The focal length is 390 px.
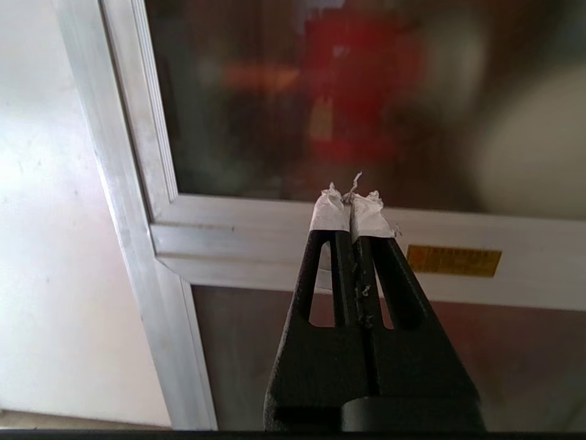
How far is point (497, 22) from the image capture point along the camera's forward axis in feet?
0.969

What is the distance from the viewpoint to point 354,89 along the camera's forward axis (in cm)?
32.9

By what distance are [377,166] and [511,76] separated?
13.2 cm

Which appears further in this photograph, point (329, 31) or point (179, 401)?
point (179, 401)

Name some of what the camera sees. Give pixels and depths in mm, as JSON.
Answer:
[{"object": "yellow label", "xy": [453, 261], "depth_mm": 387}, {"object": "smaller dark panel", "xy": [532, 366], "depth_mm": 458}, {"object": "silver crossbar", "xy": [563, 250], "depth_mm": 366}]

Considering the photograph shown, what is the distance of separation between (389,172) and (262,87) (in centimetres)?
13.6

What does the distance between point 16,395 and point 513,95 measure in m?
1.268

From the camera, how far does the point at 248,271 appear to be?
1.403 ft

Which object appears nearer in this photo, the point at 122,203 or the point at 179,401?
the point at 122,203

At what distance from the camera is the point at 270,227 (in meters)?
0.397

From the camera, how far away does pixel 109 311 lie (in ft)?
2.705

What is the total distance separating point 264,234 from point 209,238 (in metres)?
0.058

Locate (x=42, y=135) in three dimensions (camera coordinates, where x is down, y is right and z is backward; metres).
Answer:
(-0.130, -0.388, -0.630)

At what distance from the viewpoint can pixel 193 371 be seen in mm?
536

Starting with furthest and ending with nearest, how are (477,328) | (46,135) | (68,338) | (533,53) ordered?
(68,338) → (46,135) → (477,328) → (533,53)

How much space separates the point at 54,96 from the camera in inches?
23.35

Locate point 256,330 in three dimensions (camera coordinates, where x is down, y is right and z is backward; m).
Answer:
(0.134, -0.043, -0.479)

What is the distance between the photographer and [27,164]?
66.0 centimetres
